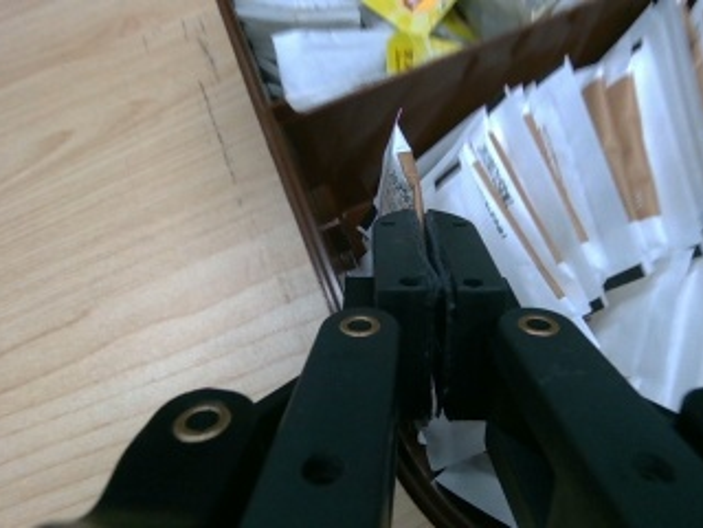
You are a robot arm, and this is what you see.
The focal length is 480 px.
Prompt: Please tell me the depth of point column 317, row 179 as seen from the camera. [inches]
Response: It's about 5.8 inches away.

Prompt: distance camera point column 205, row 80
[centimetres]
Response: Point column 205, row 80 sits about 22.2 centimetres away.

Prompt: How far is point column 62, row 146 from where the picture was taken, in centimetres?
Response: Estimated at 22.0 centimetres.

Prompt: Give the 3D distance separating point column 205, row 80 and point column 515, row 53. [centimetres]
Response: 14.5 centimetres

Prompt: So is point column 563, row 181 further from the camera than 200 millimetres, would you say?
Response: no

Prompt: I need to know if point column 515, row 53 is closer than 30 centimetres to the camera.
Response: yes

